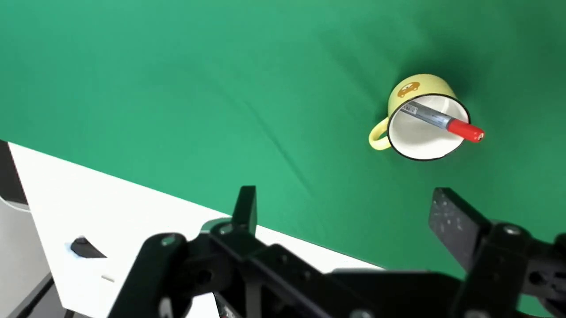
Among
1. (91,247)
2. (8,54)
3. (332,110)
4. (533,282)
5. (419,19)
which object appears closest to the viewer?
(533,282)

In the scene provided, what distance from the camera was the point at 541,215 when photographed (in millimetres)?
549

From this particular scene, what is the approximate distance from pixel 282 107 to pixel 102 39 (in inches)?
12.04

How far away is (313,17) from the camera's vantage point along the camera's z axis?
1.431 feet

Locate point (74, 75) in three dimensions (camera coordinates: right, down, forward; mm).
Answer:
(-366, -149, 566)

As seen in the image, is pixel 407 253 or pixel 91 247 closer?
pixel 407 253

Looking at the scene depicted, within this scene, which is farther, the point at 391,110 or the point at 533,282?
the point at 391,110

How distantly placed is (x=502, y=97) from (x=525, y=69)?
0.043 m

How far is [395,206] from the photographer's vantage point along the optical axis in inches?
23.59

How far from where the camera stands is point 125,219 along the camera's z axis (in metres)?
0.789

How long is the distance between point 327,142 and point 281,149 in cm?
8.4

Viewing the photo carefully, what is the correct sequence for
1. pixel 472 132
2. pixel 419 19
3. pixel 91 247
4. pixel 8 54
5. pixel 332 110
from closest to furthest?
pixel 472 132
pixel 419 19
pixel 332 110
pixel 8 54
pixel 91 247

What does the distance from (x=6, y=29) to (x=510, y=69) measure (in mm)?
774

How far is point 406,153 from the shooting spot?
16.95 inches

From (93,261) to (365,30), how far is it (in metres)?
0.956

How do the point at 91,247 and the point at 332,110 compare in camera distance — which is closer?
the point at 332,110

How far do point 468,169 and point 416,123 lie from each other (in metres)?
0.140

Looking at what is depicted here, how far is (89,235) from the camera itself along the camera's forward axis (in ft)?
2.829

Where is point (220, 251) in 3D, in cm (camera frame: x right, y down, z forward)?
(-2.2, 3.1, 10.9)

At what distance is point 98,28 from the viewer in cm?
50.6

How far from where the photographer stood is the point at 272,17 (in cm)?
44.6

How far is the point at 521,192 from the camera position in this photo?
531 mm

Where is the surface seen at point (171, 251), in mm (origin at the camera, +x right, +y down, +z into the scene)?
(-36, 29, 102)
